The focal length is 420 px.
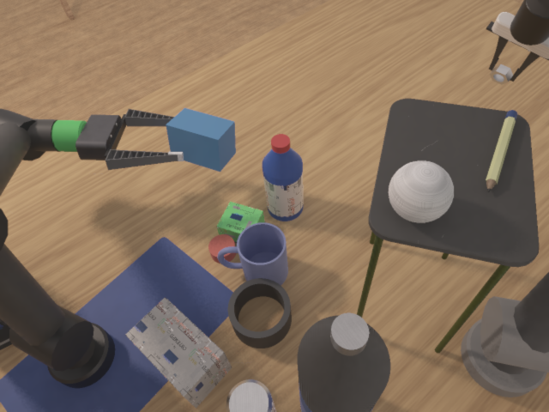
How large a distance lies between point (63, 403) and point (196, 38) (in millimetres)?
2492

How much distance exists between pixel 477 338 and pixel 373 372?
0.31 metres

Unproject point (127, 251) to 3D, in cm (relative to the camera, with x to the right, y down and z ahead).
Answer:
(-26.6, 8.3, 76.1)

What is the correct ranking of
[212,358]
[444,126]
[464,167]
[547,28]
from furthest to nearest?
[547,28] → [212,358] → [444,126] → [464,167]

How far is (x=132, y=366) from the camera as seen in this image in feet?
2.10

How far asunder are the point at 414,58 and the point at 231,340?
0.80 metres

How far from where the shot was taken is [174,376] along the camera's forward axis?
55.4 centimetres

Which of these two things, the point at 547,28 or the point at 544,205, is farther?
the point at 544,205

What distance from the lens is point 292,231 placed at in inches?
30.09

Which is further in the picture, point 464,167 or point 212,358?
point 212,358

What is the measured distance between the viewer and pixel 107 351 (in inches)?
24.58

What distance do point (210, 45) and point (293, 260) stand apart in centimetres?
224.6

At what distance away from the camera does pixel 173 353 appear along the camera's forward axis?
0.57 meters

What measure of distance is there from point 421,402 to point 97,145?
61.4 centimetres

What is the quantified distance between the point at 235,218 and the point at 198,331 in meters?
0.22

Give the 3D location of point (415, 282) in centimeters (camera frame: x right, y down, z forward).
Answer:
(23.2, 12.6, 69.0)

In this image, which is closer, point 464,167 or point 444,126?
point 464,167

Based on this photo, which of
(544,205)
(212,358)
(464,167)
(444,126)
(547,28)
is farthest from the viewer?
(544,205)

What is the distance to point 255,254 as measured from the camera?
28.91 inches

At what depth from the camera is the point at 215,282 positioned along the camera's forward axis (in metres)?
0.71

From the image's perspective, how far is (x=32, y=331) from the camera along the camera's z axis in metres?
0.50

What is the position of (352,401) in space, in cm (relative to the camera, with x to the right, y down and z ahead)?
(6.9, 17.1, 37.0)

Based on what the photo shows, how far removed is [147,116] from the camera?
754 mm
